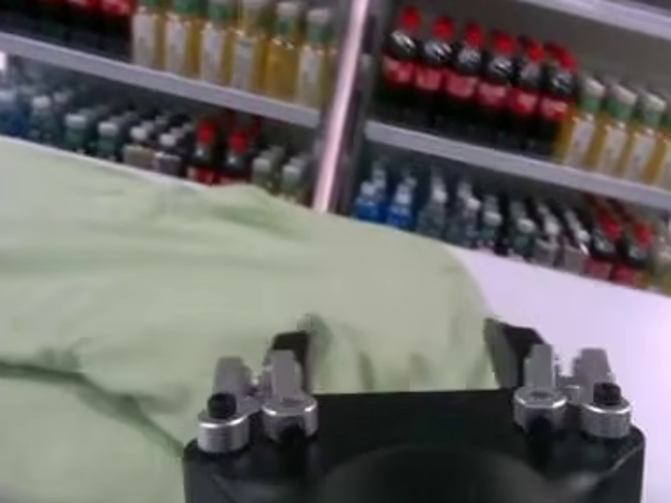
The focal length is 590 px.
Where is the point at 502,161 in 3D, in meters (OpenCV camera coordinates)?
(0.375, -0.202, 1.277)

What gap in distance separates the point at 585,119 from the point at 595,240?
291 mm

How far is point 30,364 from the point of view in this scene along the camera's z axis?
300 mm

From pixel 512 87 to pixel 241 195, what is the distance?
0.942 meters

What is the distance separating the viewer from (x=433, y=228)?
1.373 metres

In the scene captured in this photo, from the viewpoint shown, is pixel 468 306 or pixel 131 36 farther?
pixel 131 36

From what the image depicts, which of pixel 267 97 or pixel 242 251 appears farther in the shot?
pixel 267 97

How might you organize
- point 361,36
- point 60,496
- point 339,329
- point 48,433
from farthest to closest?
point 361,36
point 339,329
point 48,433
point 60,496

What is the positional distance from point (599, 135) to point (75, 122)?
1.199 metres

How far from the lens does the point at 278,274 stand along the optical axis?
1.386 feet

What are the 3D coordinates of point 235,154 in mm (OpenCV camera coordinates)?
(-226, -226, 1408)

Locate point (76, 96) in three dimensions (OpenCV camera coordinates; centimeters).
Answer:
(-64.0, -38.9, 156.5)

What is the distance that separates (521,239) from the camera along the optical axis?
1.336m

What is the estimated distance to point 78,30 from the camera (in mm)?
1377

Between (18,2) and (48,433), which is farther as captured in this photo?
(18,2)

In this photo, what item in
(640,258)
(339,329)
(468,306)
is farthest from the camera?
(640,258)

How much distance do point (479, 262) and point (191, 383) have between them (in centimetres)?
29.5

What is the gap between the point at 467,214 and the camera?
133.3 centimetres

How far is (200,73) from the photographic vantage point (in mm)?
1353

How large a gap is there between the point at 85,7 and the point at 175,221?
1.083 meters

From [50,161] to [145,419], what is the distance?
334 mm

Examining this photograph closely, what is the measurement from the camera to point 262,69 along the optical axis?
4.385ft

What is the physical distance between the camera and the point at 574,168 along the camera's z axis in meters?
1.271
